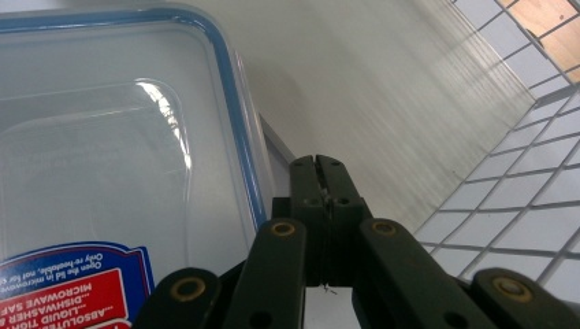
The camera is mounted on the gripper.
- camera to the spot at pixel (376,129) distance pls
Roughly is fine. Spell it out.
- seventeen centimetres
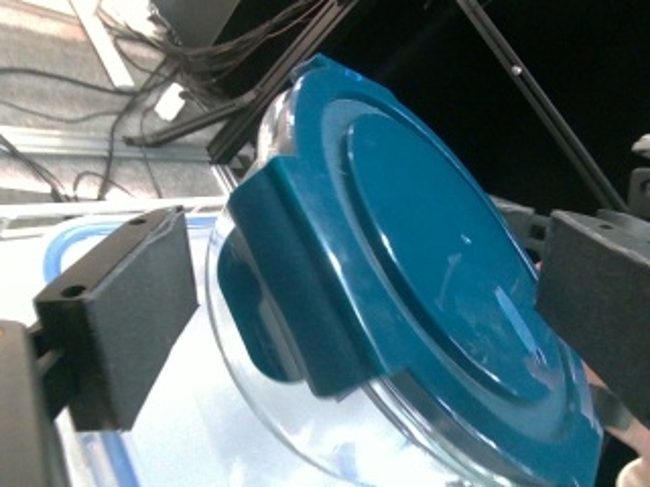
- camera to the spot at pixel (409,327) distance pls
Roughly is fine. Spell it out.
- ten centimetres
